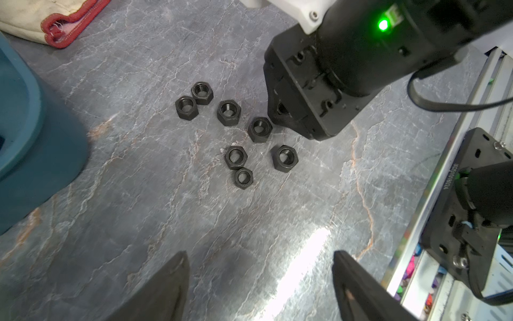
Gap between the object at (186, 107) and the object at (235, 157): 5 cm
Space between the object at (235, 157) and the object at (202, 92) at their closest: 6 cm
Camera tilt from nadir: 20 degrees
